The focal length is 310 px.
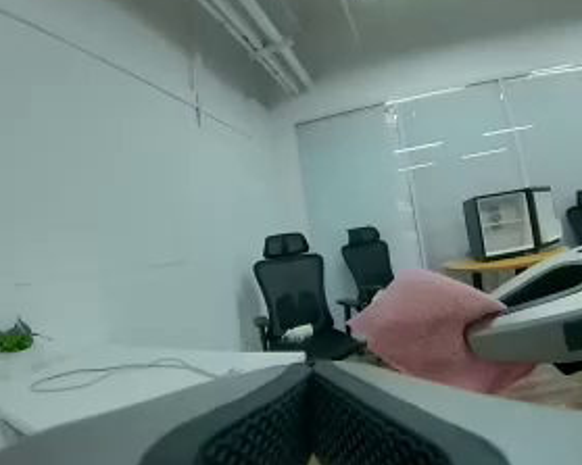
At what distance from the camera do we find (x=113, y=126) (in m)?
1.449

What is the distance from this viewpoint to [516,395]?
65.04 inches

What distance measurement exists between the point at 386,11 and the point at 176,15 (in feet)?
7.312

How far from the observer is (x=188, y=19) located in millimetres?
2130

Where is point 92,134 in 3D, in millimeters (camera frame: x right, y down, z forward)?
(-949, -460, 1333)

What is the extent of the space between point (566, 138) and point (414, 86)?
158.8cm

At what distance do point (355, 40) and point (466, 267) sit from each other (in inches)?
101.45

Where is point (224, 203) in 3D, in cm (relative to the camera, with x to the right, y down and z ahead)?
(-50.5, -21.9, 234.6)

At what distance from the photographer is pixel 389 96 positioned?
2.919 m

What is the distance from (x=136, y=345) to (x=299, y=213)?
83.59 inches

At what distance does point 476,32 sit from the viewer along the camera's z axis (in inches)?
101.87

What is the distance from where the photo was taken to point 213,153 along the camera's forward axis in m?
2.292

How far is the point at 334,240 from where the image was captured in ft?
10.323

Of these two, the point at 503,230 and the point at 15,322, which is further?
the point at 503,230

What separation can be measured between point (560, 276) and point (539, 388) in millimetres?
2262

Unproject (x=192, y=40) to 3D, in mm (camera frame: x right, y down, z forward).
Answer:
(-775, -1488, 2168)

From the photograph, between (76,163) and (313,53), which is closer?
(76,163)

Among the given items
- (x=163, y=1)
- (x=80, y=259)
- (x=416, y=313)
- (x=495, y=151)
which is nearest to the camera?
(x=416, y=313)

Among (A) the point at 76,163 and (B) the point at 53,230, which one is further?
(A) the point at 76,163

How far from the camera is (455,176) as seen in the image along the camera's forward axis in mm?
2739

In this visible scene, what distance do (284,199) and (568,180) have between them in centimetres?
282.4

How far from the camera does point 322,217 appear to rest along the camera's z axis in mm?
3184

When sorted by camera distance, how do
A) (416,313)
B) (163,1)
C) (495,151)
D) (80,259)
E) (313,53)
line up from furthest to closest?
(313,53)
(495,151)
(163,1)
(80,259)
(416,313)
